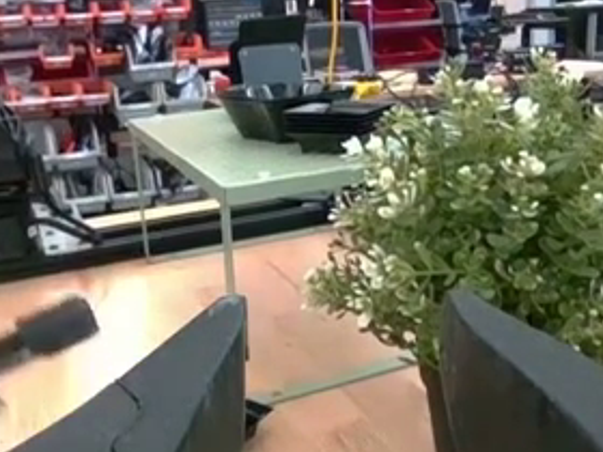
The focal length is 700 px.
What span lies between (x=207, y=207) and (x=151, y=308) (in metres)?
0.26

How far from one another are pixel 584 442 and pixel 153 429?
0.04 metres

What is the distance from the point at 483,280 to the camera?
0.29m

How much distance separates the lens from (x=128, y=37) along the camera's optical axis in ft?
7.06

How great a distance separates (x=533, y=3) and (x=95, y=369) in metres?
5.05

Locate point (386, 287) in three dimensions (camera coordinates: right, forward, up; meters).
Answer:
(0.036, 0.304, -0.026)

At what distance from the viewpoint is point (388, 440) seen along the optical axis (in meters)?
0.43

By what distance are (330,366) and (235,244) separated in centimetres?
30.8

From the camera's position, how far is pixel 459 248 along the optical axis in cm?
29.8

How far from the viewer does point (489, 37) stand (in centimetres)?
350.4

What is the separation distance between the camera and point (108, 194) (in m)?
2.61

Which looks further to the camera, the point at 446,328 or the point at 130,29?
the point at 130,29

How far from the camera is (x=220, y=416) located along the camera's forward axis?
8.0 cm

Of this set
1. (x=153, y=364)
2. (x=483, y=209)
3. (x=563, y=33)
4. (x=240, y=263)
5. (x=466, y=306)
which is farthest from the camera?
(x=563, y=33)

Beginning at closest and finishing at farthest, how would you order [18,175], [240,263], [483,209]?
[483,209], [18,175], [240,263]

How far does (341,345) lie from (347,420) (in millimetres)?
102

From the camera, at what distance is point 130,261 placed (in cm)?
75.1

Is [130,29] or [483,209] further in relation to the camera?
[130,29]

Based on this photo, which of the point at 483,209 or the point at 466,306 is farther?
the point at 483,209

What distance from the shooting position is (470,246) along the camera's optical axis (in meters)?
0.30

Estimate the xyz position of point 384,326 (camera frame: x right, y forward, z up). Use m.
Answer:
(0.038, 0.325, -0.046)

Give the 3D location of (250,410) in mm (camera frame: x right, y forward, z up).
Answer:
(-33, 450, -117)

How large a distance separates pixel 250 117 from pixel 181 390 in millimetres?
490
